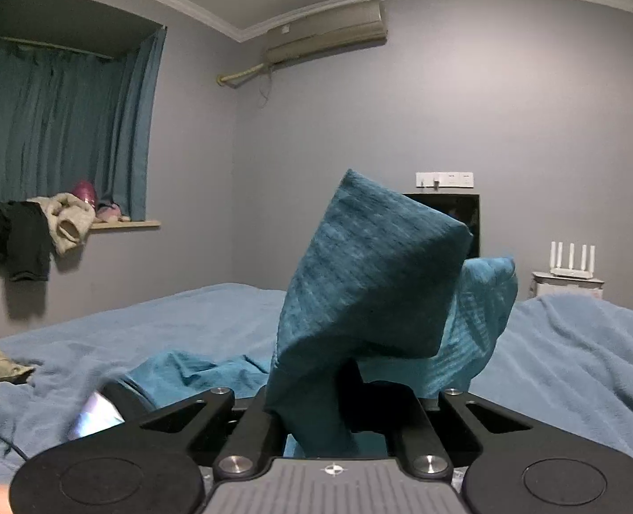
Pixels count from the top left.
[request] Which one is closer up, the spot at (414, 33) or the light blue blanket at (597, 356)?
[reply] the light blue blanket at (597, 356)
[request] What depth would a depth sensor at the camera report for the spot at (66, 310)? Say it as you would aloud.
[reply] one hundred fifty-two centimetres
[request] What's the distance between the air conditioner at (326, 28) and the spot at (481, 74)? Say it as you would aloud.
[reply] one hundred eighteen centimetres
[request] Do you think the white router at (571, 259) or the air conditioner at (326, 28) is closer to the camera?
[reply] the white router
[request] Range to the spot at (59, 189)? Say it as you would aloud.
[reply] one hundred sixty-four centimetres
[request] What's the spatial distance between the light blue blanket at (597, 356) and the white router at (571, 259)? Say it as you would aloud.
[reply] one hundred thirty-two centimetres
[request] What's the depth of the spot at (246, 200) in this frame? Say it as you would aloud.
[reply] two hundred sixty centimetres
